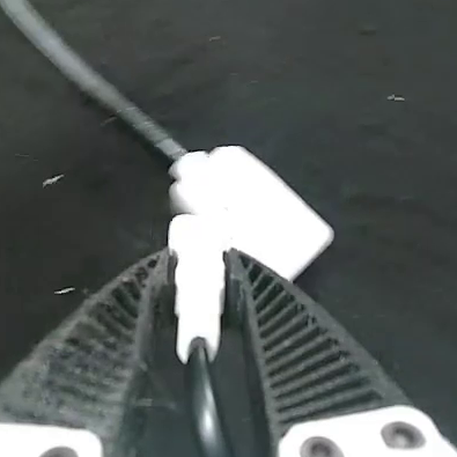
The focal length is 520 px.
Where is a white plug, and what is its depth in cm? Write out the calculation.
Location: (225, 184)
Edge pixels: (179, 159), (320, 252)
Apparent size = √((320 - 179)² + (252 - 159)²) = 169 px
Actual size ≈ 5.8 cm
Depth = focal length × actual size / apparent size = 520 × 5.8 / 169 = 17.8 cm
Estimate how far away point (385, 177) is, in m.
0.207
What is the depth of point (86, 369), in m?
0.089
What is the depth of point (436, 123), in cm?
22.0
